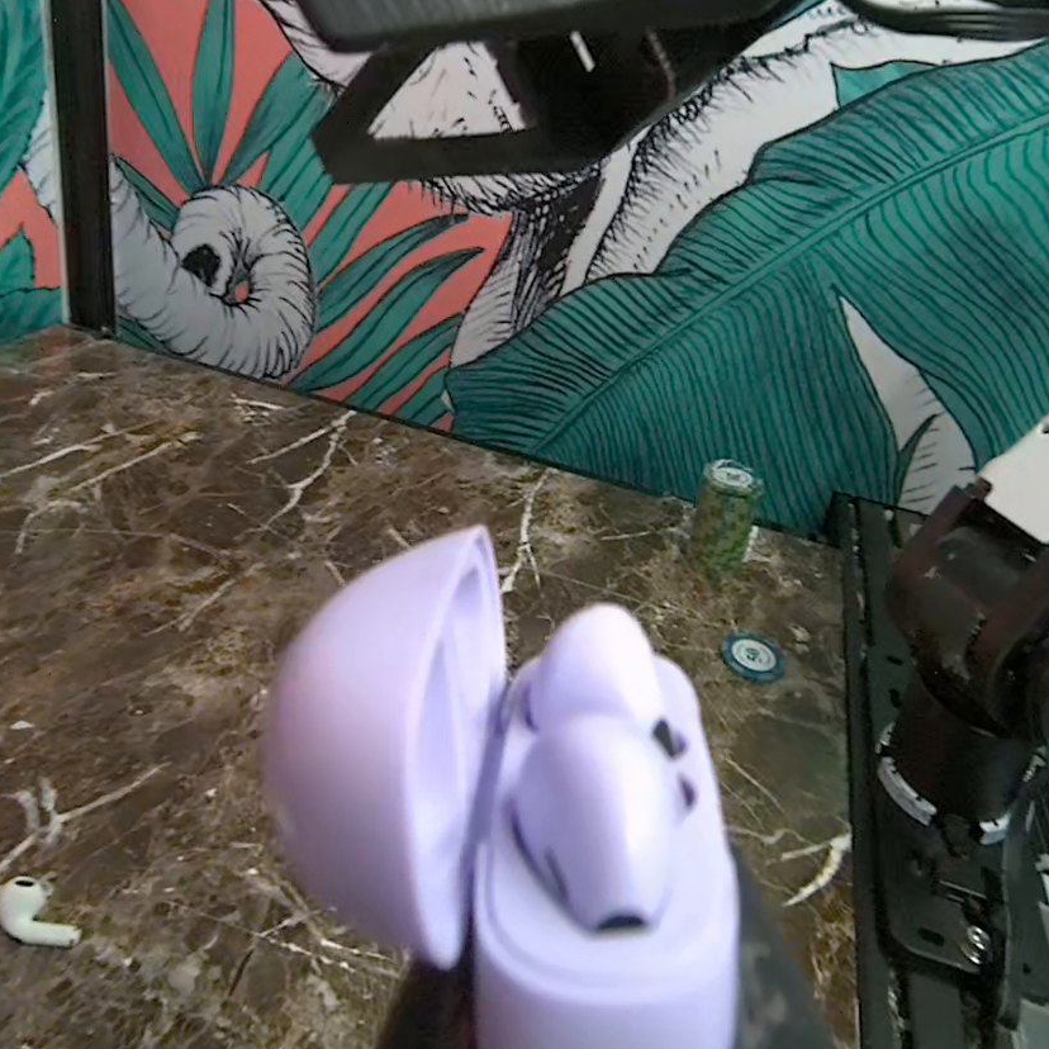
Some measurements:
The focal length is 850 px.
Which is it in the photo: is the white earbud near [599, 802] to the left or to the right of the lilac charging case near [406, 734]?
Right.

Compared with 0.03 meters, is the white earbud near [599, 802] wider?
No.

